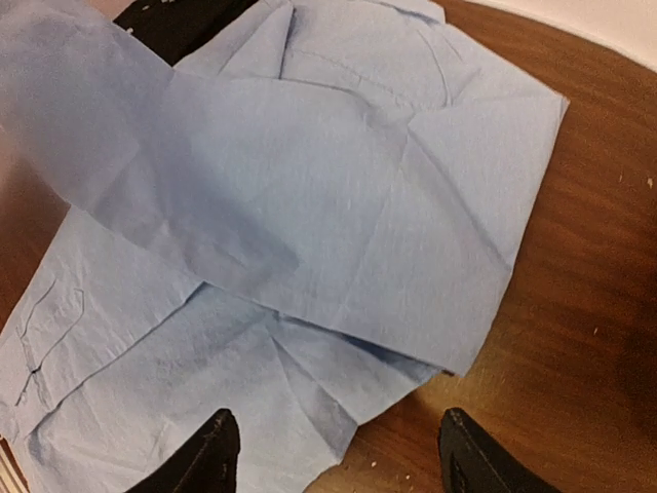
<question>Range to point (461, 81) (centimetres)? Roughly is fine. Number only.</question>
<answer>24</answer>
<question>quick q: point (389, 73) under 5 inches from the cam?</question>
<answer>Nope.</answer>
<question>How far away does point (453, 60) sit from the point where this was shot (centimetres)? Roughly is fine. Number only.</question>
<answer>25</answer>
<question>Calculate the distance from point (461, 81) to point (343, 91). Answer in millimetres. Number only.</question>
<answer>94</answer>
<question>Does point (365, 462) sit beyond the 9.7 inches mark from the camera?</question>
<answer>Nope.</answer>
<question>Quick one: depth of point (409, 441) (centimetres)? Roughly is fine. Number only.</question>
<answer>18</answer>
